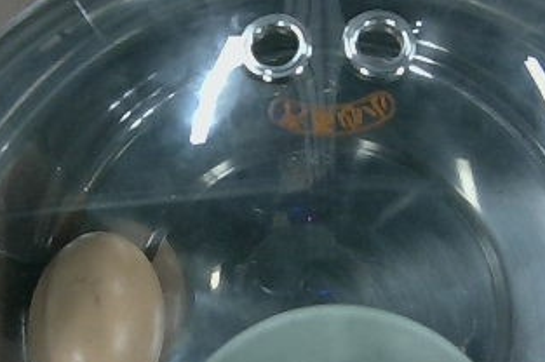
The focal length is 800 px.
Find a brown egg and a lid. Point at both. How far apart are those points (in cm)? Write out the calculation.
Brown egg: at (96, 312), depth ≈ 24.9 cm
Lid: at (399, 112), depth ≈ 26.9 cm
Gap in the image plane ≈ 11.5 cm
Depth gap = 26.9 − 24.9 = 2.0 cm
Straight-line distance = √(gap in the image plane² + depth gap²) = √(11.5² + 2.0²) = 11.7 cm
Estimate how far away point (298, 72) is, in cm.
26.0
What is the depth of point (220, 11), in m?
0.224
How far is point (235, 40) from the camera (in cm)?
24.3
